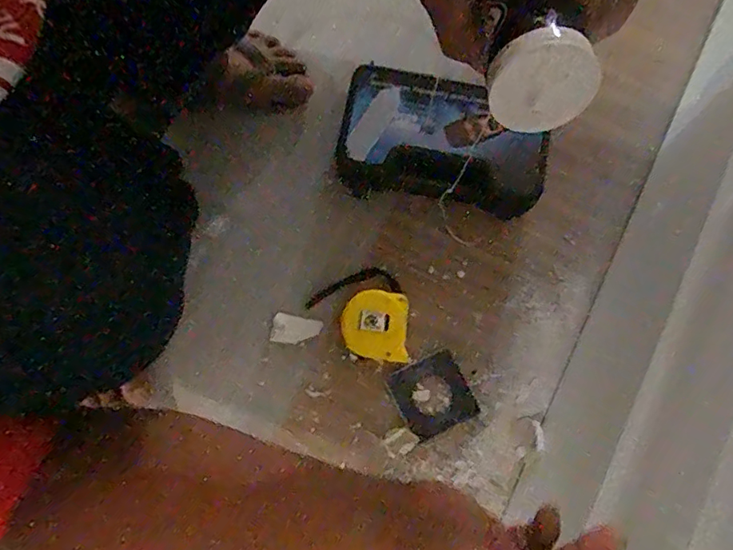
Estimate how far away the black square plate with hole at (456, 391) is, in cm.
59.1
